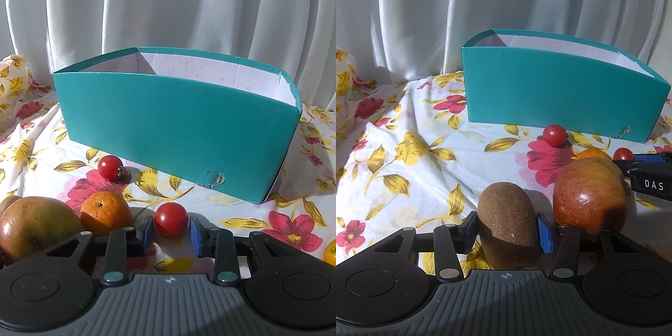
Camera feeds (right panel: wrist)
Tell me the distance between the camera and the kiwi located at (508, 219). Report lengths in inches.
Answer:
4.8 in.
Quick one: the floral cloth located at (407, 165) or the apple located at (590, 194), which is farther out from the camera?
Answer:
The floral cloth.
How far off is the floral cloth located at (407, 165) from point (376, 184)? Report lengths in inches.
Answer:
1.8 in.
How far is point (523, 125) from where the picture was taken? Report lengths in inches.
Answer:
10.3 in.
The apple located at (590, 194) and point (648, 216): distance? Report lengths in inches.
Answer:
4.9 in.
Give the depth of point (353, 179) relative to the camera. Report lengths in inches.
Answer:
7.7 in.
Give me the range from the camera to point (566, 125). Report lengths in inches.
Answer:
9.9 in.
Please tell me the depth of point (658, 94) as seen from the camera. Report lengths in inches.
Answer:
7.3 in.
